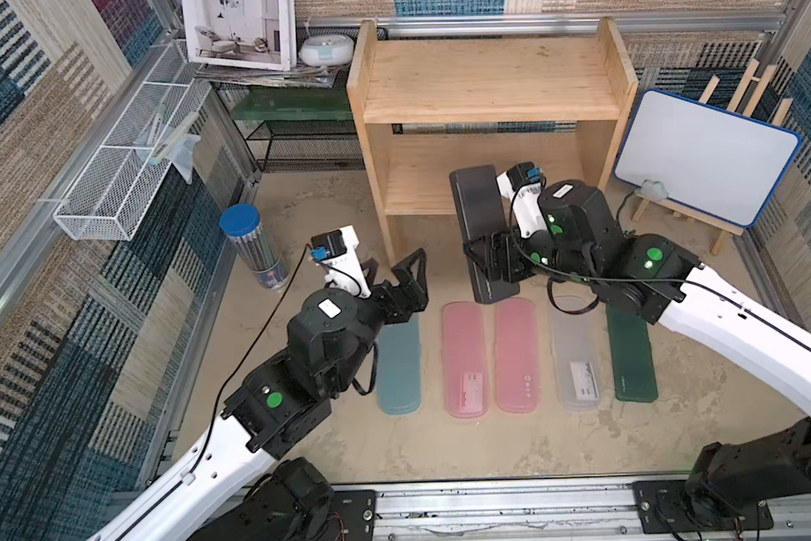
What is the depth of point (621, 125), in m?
0.716
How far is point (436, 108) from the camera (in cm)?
70.9
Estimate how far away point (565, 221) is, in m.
0.516
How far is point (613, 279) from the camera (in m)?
0.497
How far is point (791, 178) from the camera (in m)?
0.987
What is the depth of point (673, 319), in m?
0.479
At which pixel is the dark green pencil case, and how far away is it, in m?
(634, 378), 0.862 m
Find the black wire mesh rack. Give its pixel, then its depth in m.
(275, 145), 1.200 m
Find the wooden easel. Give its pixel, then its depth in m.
(757, 100), 0.900 m
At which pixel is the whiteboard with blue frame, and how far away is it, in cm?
(735, 166), 92.3 cm
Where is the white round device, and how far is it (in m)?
(324, 50), 0.876 m
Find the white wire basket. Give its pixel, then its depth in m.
(112, 196), 0.720 m
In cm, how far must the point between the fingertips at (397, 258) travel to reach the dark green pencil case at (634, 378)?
49.0
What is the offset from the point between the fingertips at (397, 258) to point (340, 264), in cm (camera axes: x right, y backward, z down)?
-5.4, 10.7, -0.3
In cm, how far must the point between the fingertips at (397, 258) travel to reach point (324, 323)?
21.9
